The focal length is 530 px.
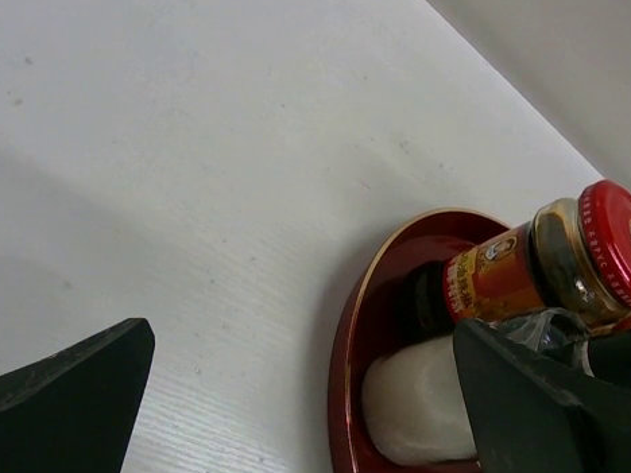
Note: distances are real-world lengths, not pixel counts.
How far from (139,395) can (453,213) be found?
0.274 meters

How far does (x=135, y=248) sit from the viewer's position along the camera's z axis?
0.243 metres

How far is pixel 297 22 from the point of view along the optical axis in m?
0.389

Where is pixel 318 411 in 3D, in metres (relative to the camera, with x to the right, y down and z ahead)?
(0.002, 0.091, 0.267)

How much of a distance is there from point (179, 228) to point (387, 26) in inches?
11.85

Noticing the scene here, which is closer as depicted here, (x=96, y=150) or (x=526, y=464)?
(x=526, y=464)

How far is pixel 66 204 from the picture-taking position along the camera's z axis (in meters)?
0.232

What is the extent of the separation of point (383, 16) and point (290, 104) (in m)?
0.177

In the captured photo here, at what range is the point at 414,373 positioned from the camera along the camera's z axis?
0.259 meters

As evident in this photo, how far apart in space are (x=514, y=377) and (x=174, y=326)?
172mm

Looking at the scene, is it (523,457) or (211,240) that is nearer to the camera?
(523,457)

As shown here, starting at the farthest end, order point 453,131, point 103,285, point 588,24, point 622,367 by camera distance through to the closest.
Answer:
1. point 588,24
2. point 453,131
3. point 103,285
4. point 622,367

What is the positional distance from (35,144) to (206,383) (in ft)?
0.429

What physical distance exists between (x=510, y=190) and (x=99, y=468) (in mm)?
448

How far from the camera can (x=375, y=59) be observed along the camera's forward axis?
432 millimetres

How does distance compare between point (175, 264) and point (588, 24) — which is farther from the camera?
point (588, 24)

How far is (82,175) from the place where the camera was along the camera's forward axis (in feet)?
0.793

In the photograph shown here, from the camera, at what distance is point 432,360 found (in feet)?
0.840

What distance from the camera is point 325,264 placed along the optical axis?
12.22 inches

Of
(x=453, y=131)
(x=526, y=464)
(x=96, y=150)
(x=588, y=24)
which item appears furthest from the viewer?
(x=588, y=24)

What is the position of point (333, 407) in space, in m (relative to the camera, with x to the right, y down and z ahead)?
(0.009, 0.087, 0.261)

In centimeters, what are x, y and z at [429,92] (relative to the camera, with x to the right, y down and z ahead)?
(9.9, -12.5, 46.6)

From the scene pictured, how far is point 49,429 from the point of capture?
9.3 cm
